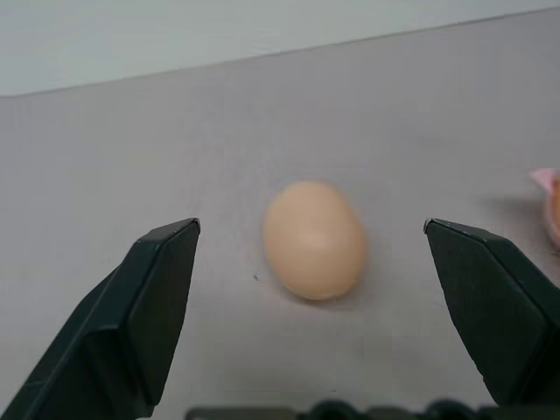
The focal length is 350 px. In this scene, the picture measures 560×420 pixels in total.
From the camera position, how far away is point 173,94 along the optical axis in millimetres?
227

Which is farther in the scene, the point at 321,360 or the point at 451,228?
the point at 321,360

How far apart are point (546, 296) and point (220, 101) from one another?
0.666 feet

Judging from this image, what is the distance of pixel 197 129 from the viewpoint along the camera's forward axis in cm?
20.7

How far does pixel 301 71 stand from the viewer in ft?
0.793

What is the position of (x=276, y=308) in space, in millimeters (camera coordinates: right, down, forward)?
(-2, 39, 139)

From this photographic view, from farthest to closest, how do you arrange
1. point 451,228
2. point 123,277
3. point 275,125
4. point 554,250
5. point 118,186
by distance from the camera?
point 275,125
point 118,186
point 554,250
point 451,228
point 123,277

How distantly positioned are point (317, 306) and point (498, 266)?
0.265 ft

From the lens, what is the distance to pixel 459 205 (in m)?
0.168

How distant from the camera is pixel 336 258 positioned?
12.3 centimetres

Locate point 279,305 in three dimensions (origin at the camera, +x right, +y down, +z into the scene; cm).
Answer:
(0.0, 3.8, 14.0)

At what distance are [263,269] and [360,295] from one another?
42 mm

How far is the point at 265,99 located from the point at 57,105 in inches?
5.32

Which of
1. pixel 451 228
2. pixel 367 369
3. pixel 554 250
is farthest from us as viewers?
pixel 554 250

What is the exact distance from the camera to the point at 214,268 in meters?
0.150

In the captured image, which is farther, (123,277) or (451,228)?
(451,228)

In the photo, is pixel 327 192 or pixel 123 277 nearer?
pixel 123 277

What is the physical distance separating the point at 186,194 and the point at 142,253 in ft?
0.355

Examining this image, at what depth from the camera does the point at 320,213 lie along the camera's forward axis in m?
0.129

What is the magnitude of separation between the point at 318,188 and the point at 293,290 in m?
0.042

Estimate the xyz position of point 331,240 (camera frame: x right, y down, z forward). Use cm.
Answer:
(1.8, 1.0, 12.4)

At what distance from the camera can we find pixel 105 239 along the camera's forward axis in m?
0.159

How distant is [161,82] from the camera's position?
234 millimetres
